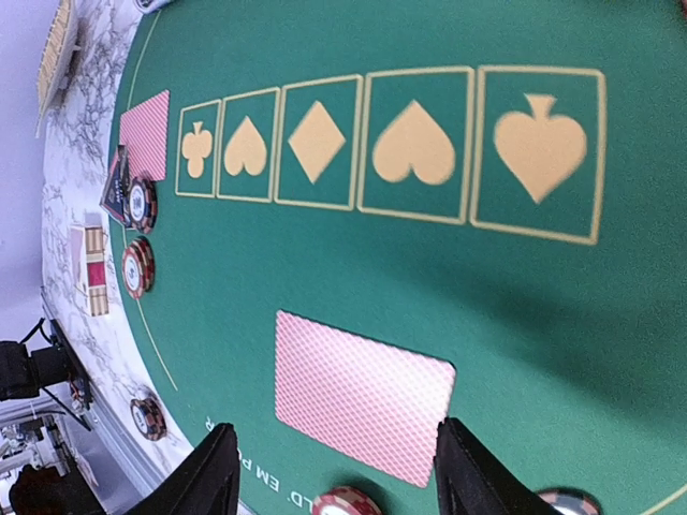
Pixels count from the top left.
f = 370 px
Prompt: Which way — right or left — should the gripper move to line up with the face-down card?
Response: right

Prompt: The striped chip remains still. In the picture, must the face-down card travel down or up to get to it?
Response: down

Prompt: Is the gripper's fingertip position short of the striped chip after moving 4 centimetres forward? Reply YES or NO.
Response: NO

